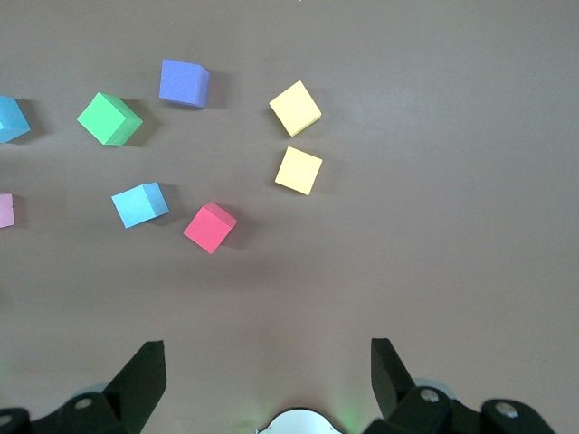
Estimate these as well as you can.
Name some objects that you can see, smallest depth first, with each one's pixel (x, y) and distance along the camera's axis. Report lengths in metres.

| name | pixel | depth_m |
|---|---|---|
| yellow cube | [294, 108] | 0.555 |
| light purple cube | [184, 82] | 0.556 |
| green cube | [107, 117] | 0.567 |
| yellow cube | [298, 170] | 0.572 |
| light blue cube | [143, 202] | 0.588 |
| pink cube | [210, 226] | 0.593 |
| pink cube | [6, 205] | 0.657 |

